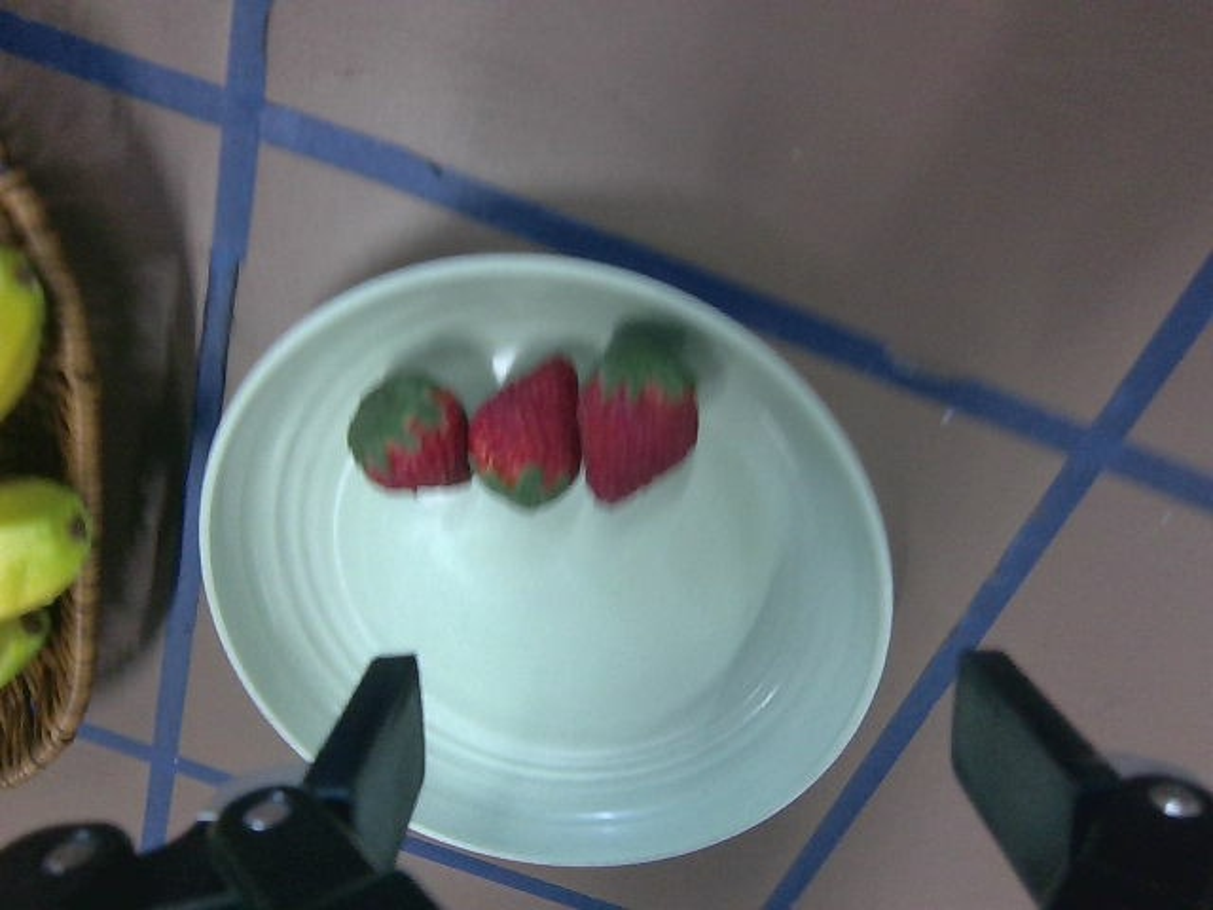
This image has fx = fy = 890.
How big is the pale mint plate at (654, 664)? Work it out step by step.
Real size: about 18.8 cm
Edges: (203, 559), (887, 559)
Apparent size = 887 - 203 = 684 px
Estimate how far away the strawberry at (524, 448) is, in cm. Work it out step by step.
Real size: about 3.2 cm
Edges: (522, 377), (526, 504)
Apparent size = sqrt((526 - 522)^2 + (504 - 377)^2) = 127 px
Distance = focal length * real size / apparent size = 890 * 3.2 / 127 = 22.4 cm
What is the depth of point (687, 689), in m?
0.277
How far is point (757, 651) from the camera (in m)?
0.266
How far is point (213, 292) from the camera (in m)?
0.242
